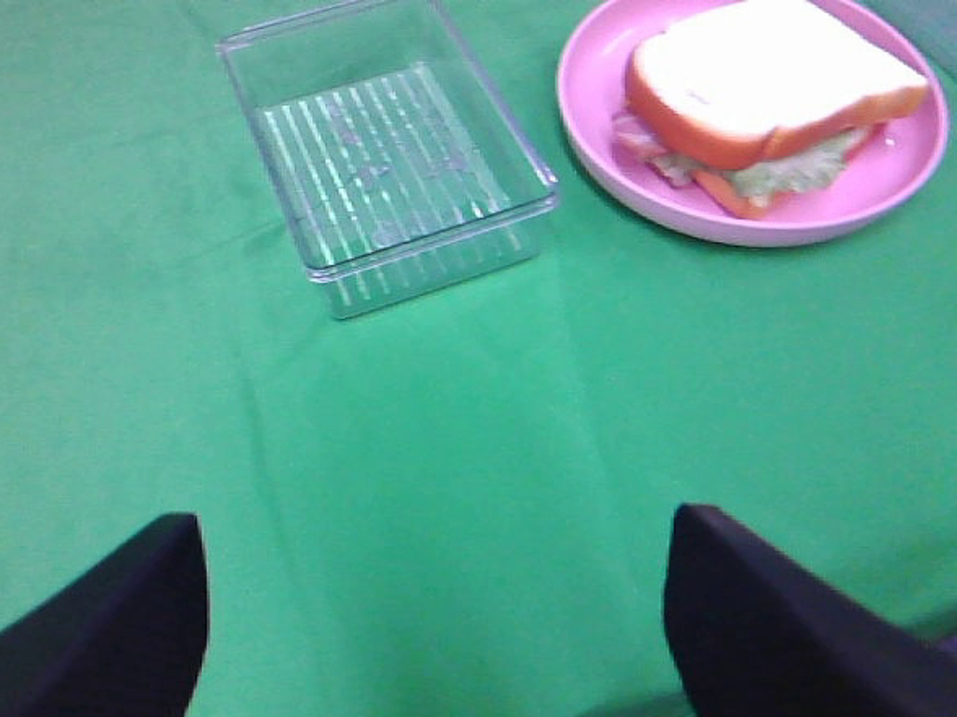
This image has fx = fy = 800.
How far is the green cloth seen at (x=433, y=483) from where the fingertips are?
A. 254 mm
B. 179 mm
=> A
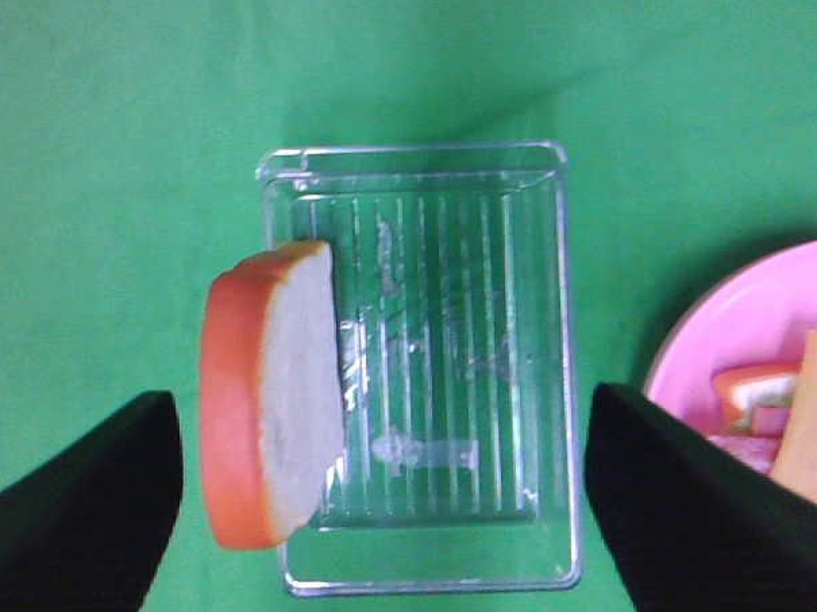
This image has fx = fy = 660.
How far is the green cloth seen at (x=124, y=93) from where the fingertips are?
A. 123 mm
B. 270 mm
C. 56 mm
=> B
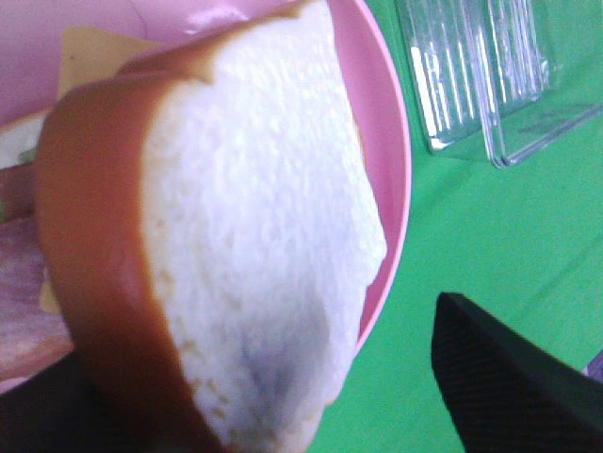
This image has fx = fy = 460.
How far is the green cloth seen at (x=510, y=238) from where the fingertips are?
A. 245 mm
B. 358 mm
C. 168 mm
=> A
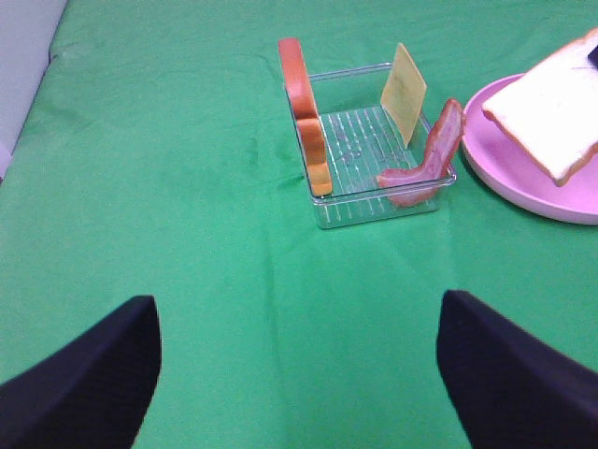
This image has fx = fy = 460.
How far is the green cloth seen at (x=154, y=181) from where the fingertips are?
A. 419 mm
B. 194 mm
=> A
